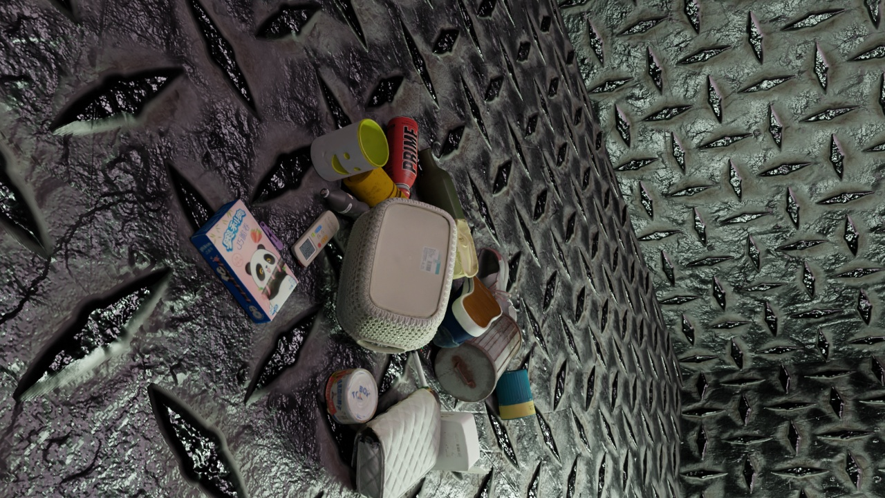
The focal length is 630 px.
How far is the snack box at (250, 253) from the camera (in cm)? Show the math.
Edge pixels: (213, 215), (283, 306)
Real size ~ 15.8 cm
Size in the image = sqrt((283 - 213)**2 + (306 - 215)**2) = 115 px
Depth = focal length * real size / size in the image = 630 * 15.8 / 115 = 86.6 cm
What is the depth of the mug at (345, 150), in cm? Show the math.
Edge pixels: (311, 161), (386, 138)
Real size ~ 13.3 cm
Size in the image = sqrt((386 - 311)**2 + (161 - 138)**2) = 78 px
Depth = focal length * real size / size in the image = 630 * 13.3 / 78 = 107.4 cm
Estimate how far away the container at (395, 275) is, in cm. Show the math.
Edge pixels: (395, 197), (395, 353)
Real size ~ 25.4 cm
Size in the image = 353 - 197 = 156 px
Depth = focal length * real size / size in the image = 630 * 25.4 / 156 = 102.6 cm
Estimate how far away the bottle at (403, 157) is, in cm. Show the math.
Edge pixels: (406, 116), (404, 197)
Real size ~ 15.9 cm
Size in the image = sqrt((406 - 404)**2 + (197 - 116)**2) = 81 px
Depth = focal length * real size / size in the image = 630 * 15.9 / 81 = 123.7 cm
